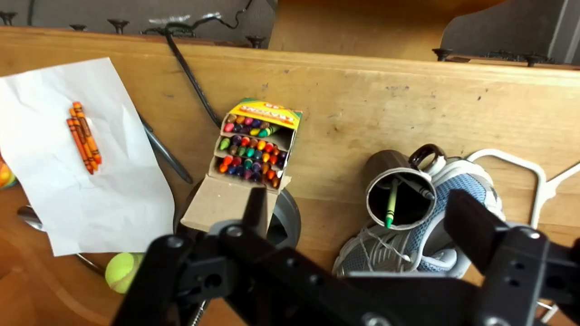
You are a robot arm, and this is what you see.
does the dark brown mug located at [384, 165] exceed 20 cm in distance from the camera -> yes
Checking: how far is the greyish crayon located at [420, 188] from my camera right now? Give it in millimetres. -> 366
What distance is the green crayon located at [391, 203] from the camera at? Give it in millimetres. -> 387
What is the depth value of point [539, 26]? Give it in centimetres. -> 104.3
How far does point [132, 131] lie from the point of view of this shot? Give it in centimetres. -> 43.0
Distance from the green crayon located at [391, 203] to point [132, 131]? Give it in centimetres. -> 33.7
